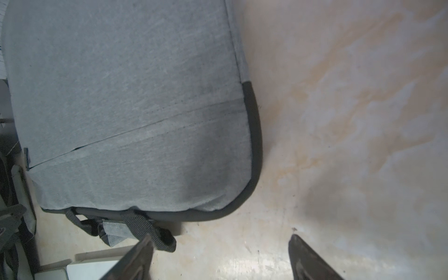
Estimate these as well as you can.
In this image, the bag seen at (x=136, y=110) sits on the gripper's left.
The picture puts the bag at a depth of 126 mm.
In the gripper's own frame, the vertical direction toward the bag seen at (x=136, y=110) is up.
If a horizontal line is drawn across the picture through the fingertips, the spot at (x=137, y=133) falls above it.
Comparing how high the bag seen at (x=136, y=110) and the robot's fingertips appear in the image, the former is higher.
